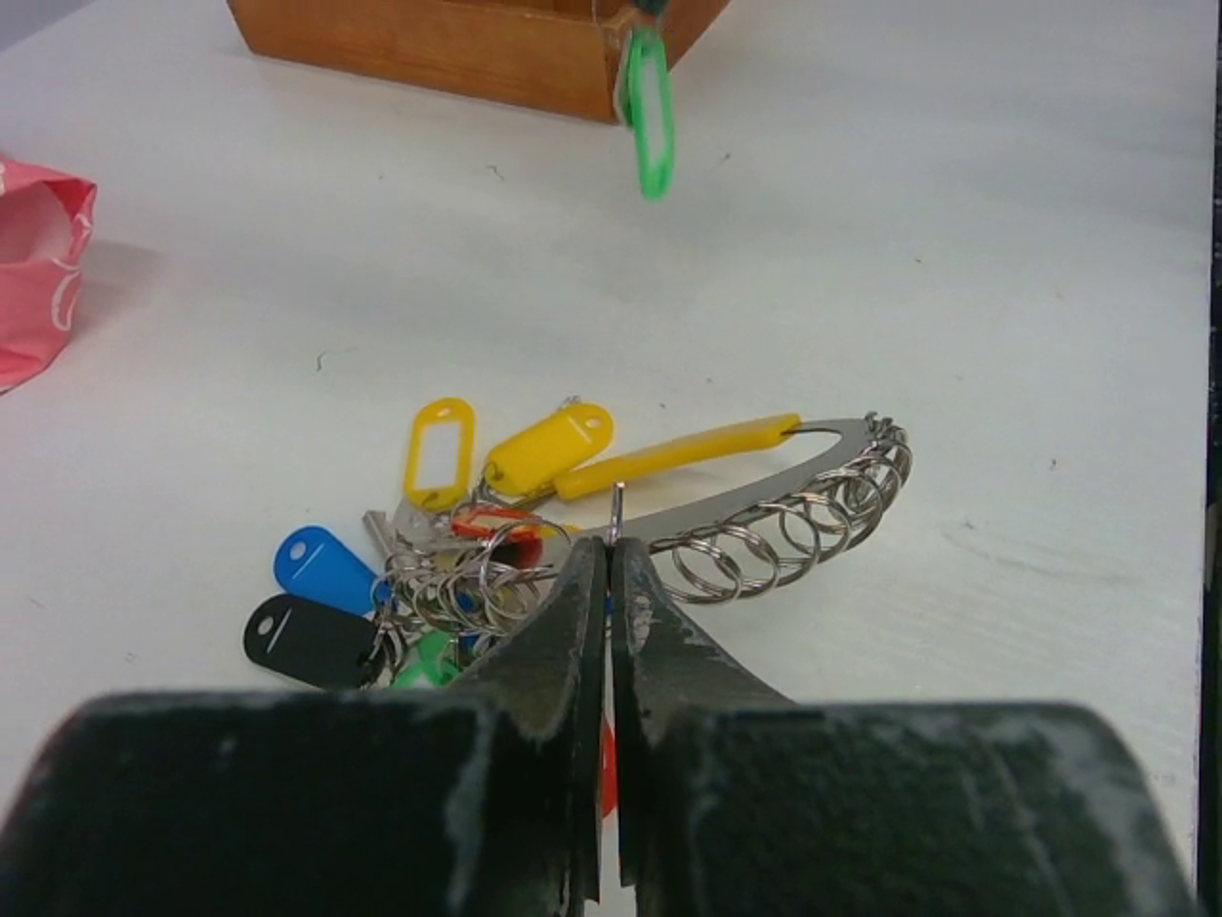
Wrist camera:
checking depth order, the black tag at (298, 639) or the yellow tag at (443, 430) nearer the camera?
Options: the yellow tag | the black tag
Answer:
the black tag
will need to grip the black tag at (298, 639), how wide is it
Options: 1.8 inches | 0.8 inches
Answer:
0.8 inches
Jaw opening for the blue tag at (316, 568), in inches?
Answer:
0.8 inches.
Need depth of the blue tag at (316, 568) from the camera.
Options: 17.1 inches | 9.0 inches | 61.9 inches | 32.5 inches
Answer:
9.0 inches
